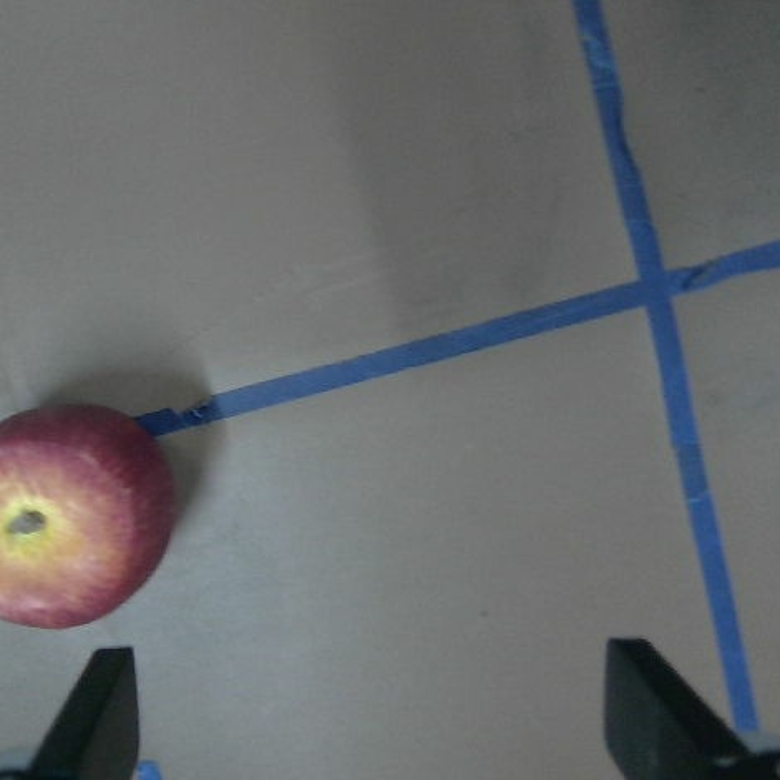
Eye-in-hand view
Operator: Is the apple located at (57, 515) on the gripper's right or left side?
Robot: left
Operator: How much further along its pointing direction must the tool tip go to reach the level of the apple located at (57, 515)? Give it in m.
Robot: 0.084m
